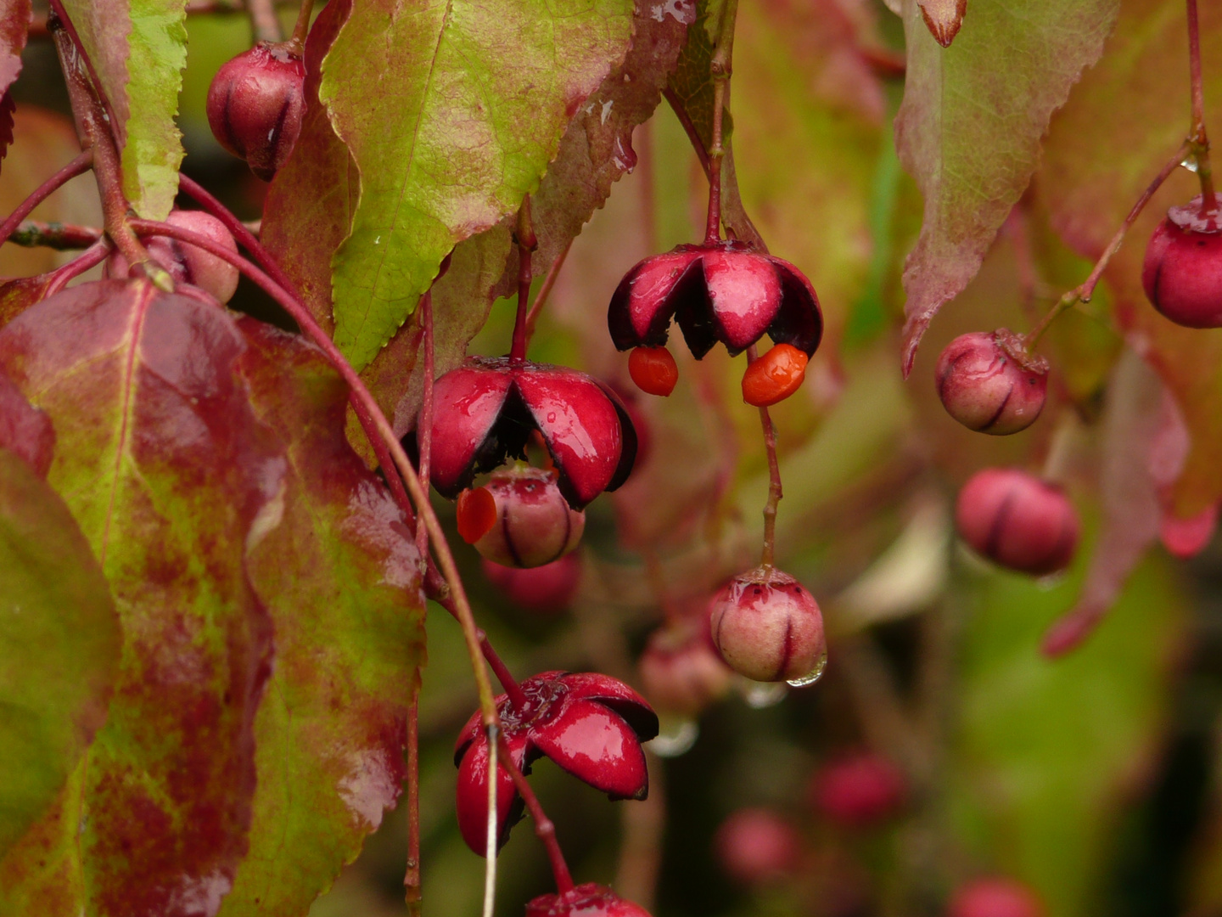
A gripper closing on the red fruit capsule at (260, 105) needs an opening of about 0.3 in.
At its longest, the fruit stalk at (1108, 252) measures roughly 0.8 in.
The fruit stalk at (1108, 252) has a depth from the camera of 6.6 in.
